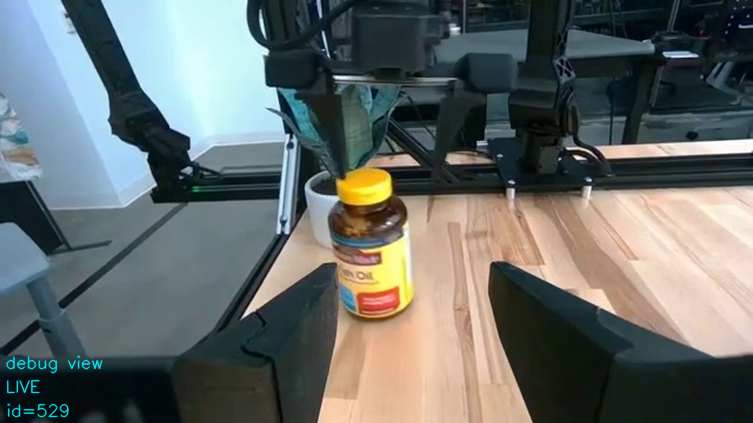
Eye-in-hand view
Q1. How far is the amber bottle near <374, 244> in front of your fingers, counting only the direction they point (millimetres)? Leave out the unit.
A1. 195

